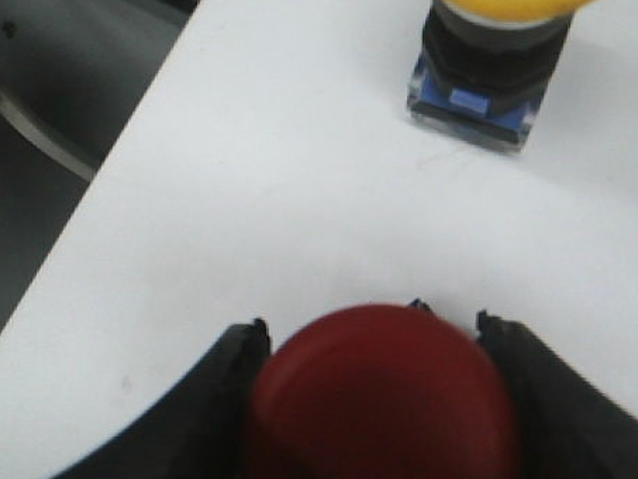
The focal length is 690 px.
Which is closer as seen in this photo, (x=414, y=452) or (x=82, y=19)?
(x=414, y=452)

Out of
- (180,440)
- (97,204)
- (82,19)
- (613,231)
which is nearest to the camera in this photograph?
(180,440)

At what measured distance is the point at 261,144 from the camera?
0.18 m

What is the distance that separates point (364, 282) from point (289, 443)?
7.8 cm

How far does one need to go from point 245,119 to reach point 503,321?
9.2 centimetres

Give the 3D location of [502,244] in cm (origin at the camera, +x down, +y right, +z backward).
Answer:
(0.1, 4.4, -16.5)

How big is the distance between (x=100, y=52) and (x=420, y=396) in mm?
1005

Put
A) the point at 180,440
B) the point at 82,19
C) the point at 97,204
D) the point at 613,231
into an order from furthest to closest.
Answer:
the point at 82,19
the point at 97,204
the point at 613,231
the point at 180,440

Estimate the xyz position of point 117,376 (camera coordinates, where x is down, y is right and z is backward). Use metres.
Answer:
(0.033, -0.049, -0.175)

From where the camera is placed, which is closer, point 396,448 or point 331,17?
point 396,448

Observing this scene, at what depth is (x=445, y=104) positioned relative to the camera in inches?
6.02

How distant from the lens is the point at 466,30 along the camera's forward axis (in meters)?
0.12

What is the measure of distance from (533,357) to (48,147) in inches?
25.16

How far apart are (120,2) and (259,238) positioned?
939mm

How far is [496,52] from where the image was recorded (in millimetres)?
126

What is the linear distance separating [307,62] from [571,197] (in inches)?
2.97

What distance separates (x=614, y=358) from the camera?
157 mm

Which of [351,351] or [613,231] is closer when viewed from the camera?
[351,351]

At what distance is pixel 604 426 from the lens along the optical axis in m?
0.08

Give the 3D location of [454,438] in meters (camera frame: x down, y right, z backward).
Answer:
(0.027, 0.018, -0.092)

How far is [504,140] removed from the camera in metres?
0.16

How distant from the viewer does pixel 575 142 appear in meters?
0.17

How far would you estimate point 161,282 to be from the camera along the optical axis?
0.18 meters
